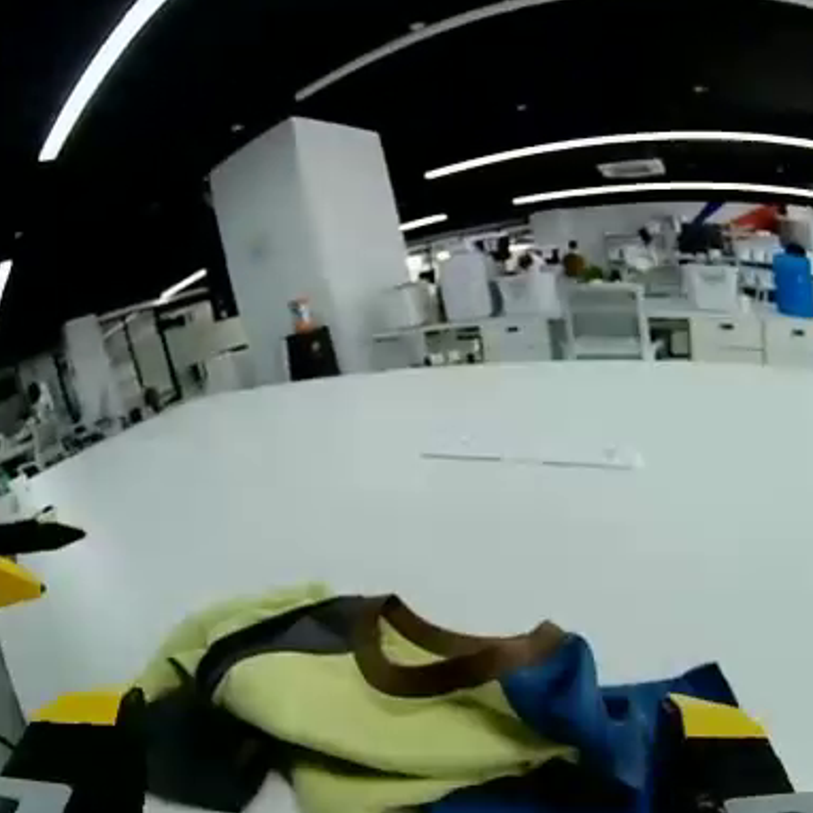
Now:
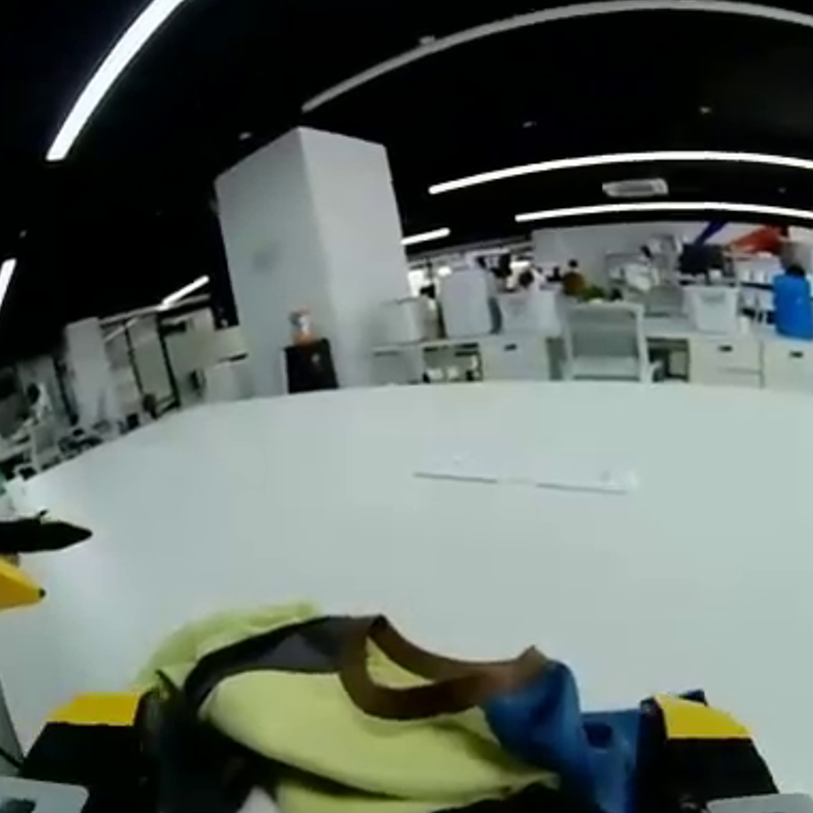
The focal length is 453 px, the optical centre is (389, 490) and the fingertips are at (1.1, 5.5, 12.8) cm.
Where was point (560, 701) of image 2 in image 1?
[578, 673]
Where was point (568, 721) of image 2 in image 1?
[586, 694]
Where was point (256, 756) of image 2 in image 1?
[271, 739]
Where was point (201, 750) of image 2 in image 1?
[213, 736]
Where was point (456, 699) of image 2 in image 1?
[473, 674]
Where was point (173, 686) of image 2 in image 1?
[185, 672]
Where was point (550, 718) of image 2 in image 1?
[568, 690]
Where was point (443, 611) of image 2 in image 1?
[454, 589]
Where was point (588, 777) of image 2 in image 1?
[607, 750]
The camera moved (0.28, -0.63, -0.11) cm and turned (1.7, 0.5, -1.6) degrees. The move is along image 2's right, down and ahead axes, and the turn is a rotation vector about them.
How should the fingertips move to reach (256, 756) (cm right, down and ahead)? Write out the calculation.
Same point in image 1: (271, 739)
Lens distortion: too large to triangulate
Depth ≈ 22.4 cm
Right of the camera ≈ -7.8 cm
Down from the camera ≈ 15.6 cm
From the fingertips = (right, down, depth) - fingertips = (-7.8, 15.6, 22.4) - (1.1, 5.5, 12.8) = (-8.9, 10.1, 9.6) cm
Would the fingertips close on that exact spot? no
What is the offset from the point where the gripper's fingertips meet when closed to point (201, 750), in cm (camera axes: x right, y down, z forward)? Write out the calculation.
Same point in image 1: (213, 736)
Lens distortion: too large to triangulate
Depth ≈ 23.3 cm
Right of the camera ≈ -11.9 cm
Down from the camera ≈ 16.4 cm
From the fingertips = (right, down, depth) - fingertips = (-11.9, 16.4, 23.3) - (1.1, 5.5, 12.8) = (-13.0, 10.9, 10.5) cm
Would the fingertips close on that exact spot? no
